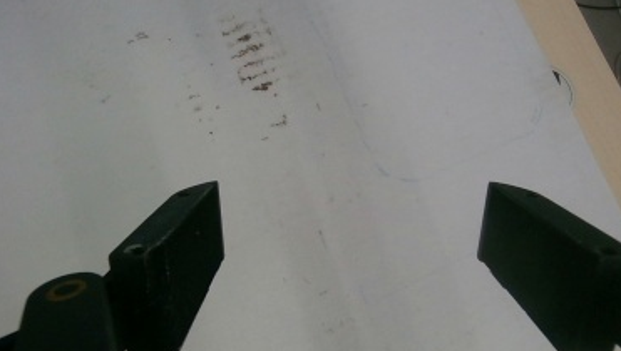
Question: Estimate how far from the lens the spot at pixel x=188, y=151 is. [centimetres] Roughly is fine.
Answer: 28

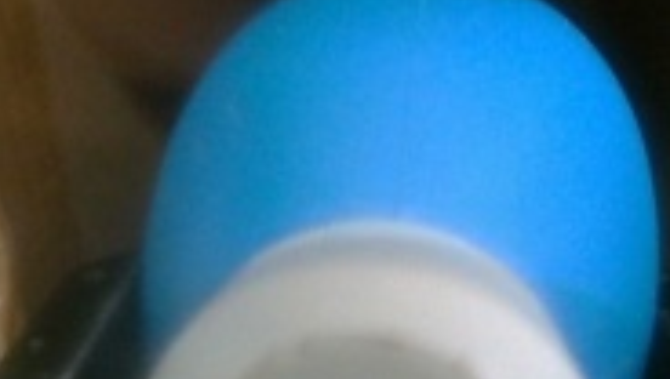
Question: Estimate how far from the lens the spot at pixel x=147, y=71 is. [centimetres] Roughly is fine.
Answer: 14

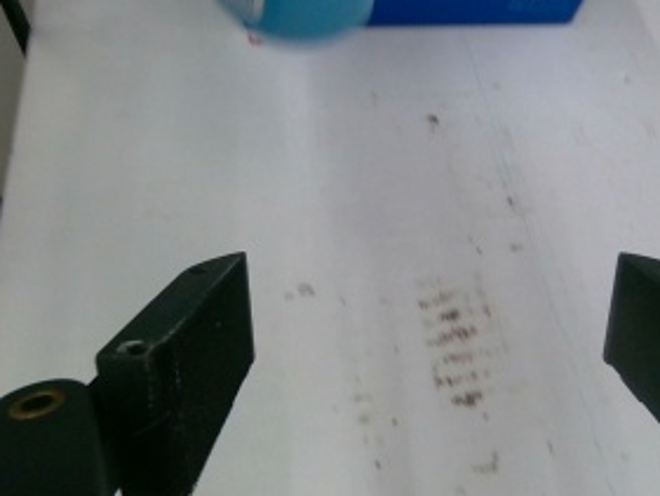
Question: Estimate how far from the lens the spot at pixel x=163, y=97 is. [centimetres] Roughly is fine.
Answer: 34

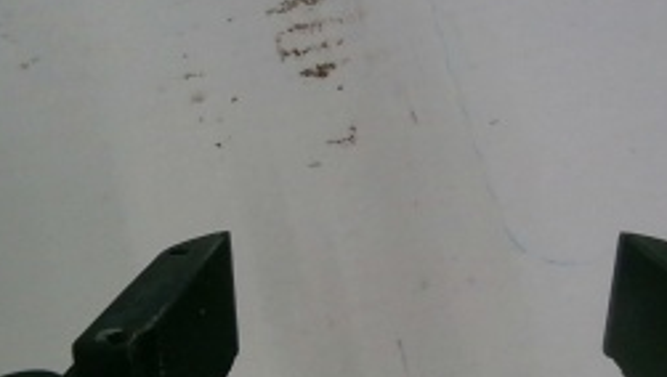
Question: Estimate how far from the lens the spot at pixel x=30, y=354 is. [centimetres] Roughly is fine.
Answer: 22

